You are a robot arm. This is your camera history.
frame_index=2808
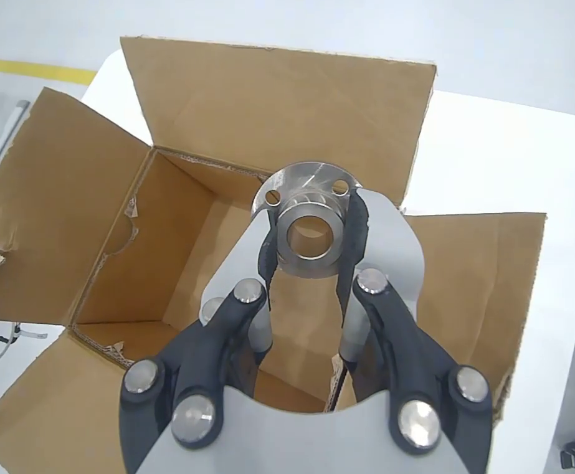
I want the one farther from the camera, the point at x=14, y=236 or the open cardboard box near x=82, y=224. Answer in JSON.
{"answer": "open cardboard box near x=82, y=224"}
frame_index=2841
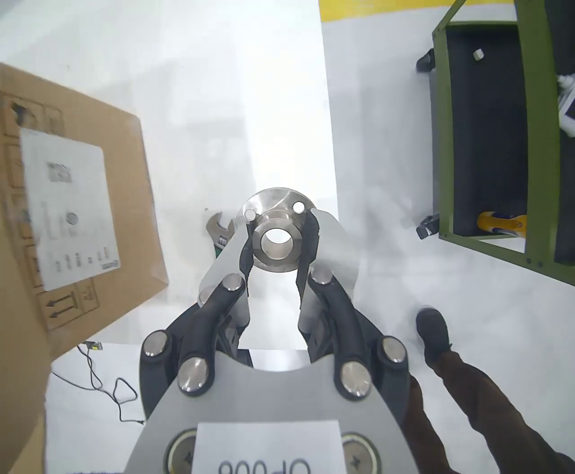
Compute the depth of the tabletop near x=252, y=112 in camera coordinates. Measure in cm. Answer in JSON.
{"answer_cm": 25.1}
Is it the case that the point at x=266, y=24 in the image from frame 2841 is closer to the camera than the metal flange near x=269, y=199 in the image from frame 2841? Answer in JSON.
{"answer": false}
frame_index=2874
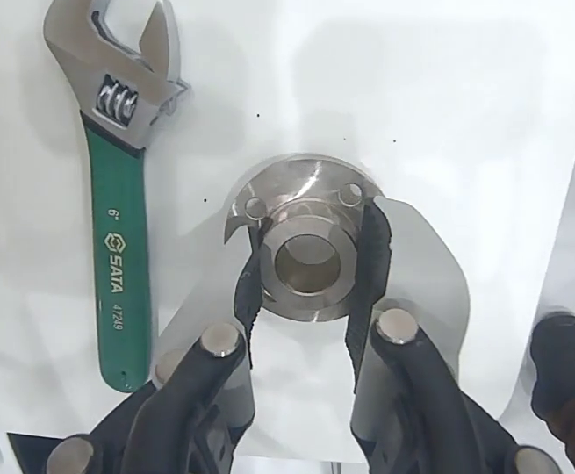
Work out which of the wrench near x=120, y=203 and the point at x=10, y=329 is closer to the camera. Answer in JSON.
{"answer": "wrench near x=120, y=203"}
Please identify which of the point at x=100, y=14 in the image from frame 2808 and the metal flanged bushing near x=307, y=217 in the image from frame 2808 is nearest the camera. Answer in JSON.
{"answer": "metal flanged bushing near x=307, y=217 in the image from frame 2808"}
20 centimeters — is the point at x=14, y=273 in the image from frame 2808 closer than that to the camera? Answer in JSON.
{"answer": false}
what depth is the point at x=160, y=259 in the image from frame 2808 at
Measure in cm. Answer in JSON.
{"answer_cm": 44.6}
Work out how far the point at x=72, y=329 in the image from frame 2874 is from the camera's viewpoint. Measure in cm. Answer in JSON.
{"answer_cm": 17.9}
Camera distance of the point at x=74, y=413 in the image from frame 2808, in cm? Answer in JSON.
{"answer_cm": 29.3}
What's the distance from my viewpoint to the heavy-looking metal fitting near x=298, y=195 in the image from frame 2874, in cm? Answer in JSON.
{"answer_cm": 12.8}
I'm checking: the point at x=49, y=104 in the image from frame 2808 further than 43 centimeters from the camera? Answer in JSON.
{"answer": false}
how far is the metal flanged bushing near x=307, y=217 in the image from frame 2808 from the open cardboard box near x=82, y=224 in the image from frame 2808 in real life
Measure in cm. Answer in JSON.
{"answer_cm": 31.3}
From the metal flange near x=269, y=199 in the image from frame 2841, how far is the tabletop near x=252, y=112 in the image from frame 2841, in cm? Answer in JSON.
{"answer_cm": 17.5}
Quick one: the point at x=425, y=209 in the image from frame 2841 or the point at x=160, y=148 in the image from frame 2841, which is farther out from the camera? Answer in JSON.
{"answer": "point at x=425, y=209 in the image from frame 2841"}
